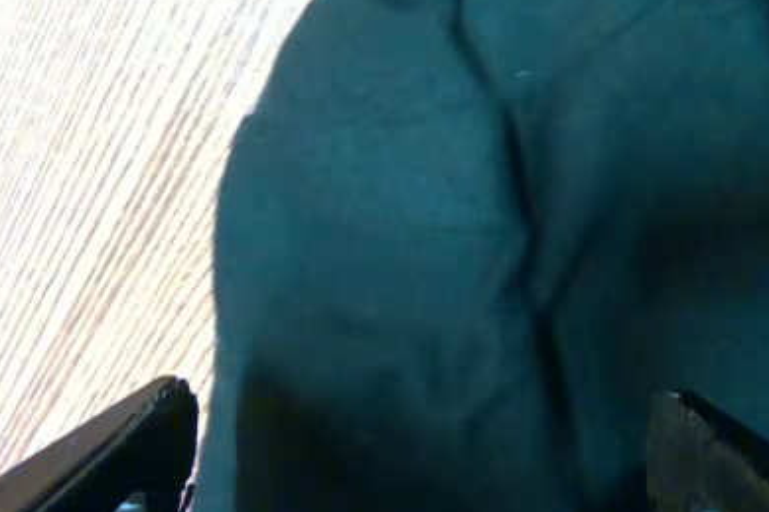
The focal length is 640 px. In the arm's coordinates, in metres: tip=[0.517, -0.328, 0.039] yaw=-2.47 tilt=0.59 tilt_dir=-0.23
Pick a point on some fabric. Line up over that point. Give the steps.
Fabric: at (643, 162)
Spot straight below the gripper: (488, 357)
Error right in the picture ≈ 0.028 m
Error up in the picture ≈ 0.039 m
Picture right, in the arm's axes = (cos(yaw), sin(yaw)) = (cos(-2.47), sin(-2.47)) = (-0.783, -0.622)
Picture up, in the arm's axes = (-sin(yaw), cos(yaw)) = (0.622, -0.783)
Move = error right × picture right + error up × picture up = 0.028 × (-0.783, -0.622) + 0.039 × (0.622, -0.783) = (0.002, -0.048) m
Target = tip + move = (0.517, -0.328) + (0.002, -0.048) = (0.519, -0.376) m
Length of the move = √(0.002² + (-0.048)²) = 0.048 m
Lined up already (within 0.02 m)? 0.048 ≥ 0.02, so no
